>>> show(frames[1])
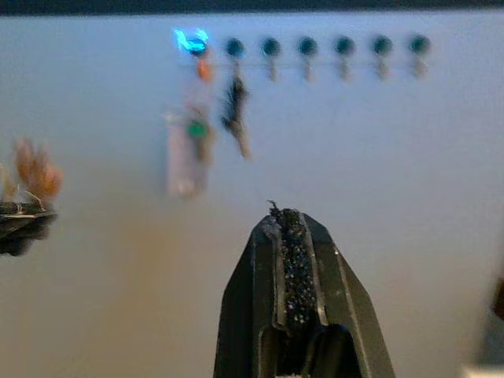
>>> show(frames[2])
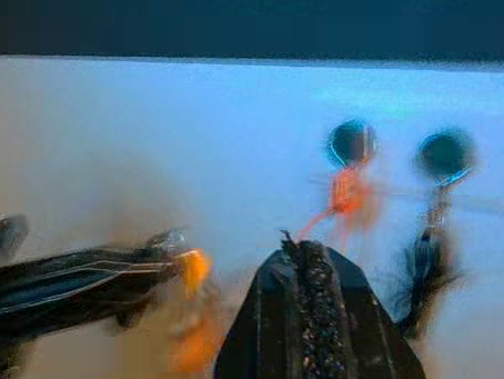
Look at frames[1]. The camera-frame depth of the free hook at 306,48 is 37.6cm.
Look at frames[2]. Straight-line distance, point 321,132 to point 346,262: 10.6cm.
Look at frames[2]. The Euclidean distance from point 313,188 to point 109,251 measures 8.9cm.
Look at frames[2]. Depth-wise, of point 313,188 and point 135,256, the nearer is point 135,256.
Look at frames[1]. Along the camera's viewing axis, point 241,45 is 37.7cm out.
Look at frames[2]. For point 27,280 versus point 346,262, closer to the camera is point 346,262.
